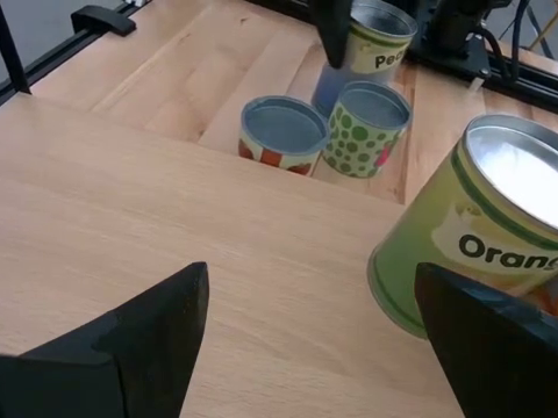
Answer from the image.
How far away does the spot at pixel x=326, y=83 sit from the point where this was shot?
about 35.4 cm
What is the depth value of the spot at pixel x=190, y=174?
about 23.8 cm
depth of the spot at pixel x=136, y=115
about 31.9 cm
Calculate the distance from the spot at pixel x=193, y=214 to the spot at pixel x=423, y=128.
about 29.1 cm
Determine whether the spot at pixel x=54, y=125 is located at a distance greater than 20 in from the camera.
no
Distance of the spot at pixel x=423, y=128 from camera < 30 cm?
no
